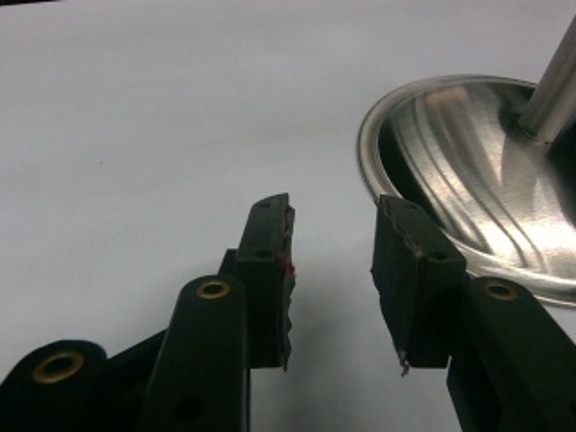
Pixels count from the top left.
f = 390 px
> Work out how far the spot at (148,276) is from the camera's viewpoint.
13.8 cm
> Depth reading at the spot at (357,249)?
14.6 cm
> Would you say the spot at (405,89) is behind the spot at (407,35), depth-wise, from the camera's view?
No
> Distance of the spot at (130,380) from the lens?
6.4 cm
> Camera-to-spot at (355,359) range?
11.8 cm
